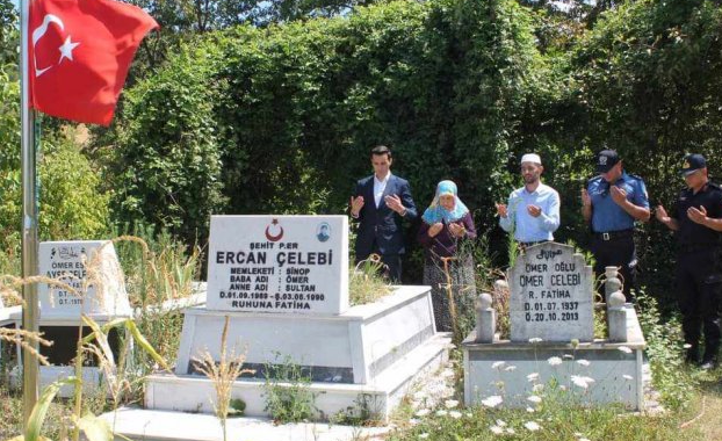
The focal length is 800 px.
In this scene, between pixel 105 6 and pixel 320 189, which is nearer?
pixel 105 6

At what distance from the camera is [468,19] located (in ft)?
29.5

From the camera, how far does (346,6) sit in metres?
21.0

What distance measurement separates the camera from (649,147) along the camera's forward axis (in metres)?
8.85

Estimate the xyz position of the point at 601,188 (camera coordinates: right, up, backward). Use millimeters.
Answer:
(2101, 278, -6971)

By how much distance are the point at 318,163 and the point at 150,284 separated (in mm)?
4182

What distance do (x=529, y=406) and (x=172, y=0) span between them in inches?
762

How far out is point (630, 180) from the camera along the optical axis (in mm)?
6883

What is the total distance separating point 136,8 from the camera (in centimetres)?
411

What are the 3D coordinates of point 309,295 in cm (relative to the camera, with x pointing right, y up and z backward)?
(-34, -50, -535)

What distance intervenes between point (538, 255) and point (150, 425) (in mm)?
2665

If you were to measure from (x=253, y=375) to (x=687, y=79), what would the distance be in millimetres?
5616

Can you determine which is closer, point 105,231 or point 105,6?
point 105,6

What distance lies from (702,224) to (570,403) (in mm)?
2385

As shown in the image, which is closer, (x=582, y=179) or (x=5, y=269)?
(x=5, y=269)

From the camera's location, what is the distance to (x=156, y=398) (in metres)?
5.27

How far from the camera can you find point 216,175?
9.97 metres

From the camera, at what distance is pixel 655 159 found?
29.2ft

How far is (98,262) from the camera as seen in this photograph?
8.94ft

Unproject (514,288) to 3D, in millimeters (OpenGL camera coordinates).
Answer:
(1018, -450, -5301)

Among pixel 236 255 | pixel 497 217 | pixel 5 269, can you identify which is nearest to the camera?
pixel 236 255

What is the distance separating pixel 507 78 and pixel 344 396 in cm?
492

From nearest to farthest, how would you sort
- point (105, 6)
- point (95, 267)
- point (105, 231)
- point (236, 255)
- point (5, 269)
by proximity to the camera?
point (95, 267)
point (105, 6)
point (236, 255)
point (5, 269)
point (105, 231)
